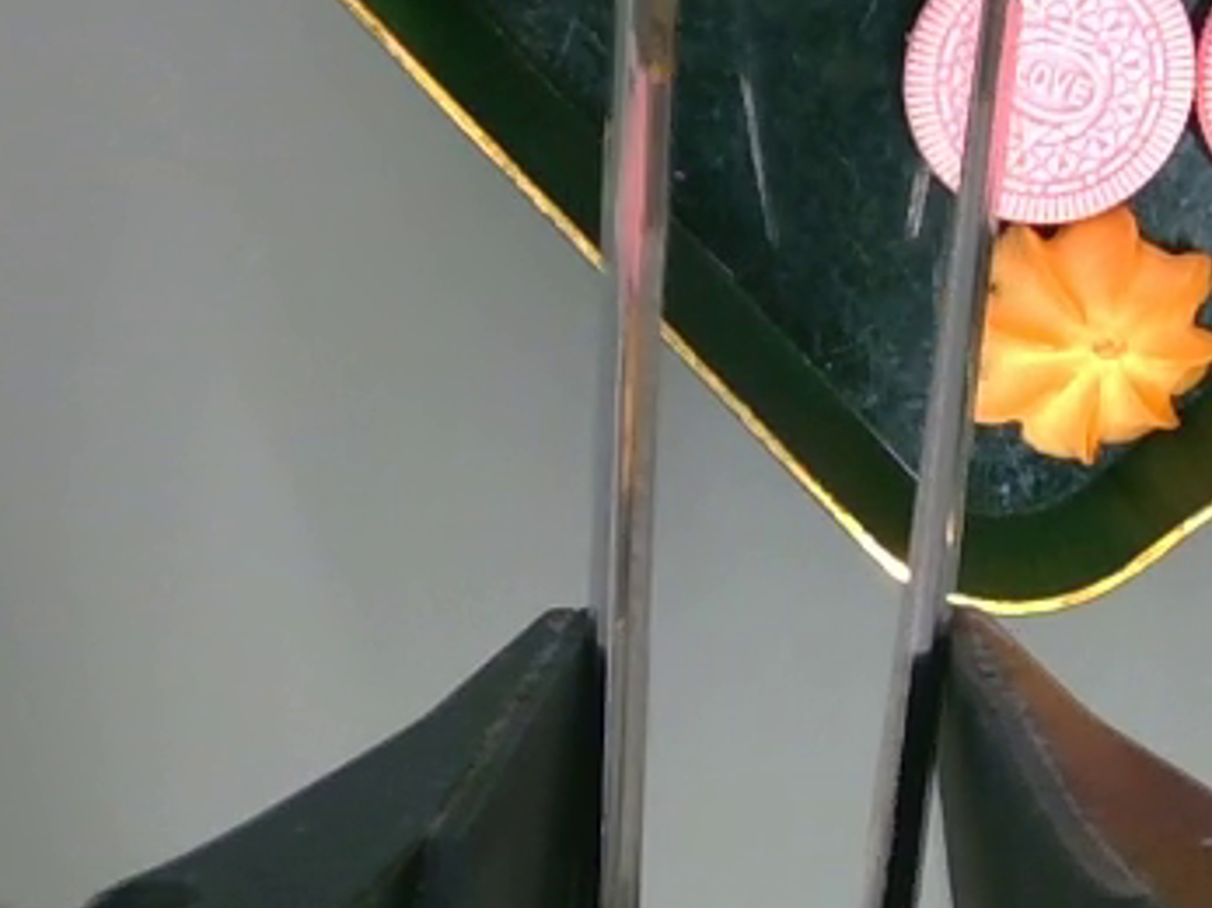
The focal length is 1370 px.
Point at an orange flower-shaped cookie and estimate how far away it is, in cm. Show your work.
Pixel: (1094, 326)
Opposite edges: (1089, 466), (1119, 206)
Span in pixels = sqrt((1119 - 1089)**2 + (466 - 206)**2) = 262 px
True span ~ 4.3 cm
Distance from the camera = focal length * true span / span in pixels = 1370 * 4.3 / 262 = 22.5 cm
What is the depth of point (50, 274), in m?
0.248
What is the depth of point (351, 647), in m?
0.268
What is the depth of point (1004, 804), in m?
0.113
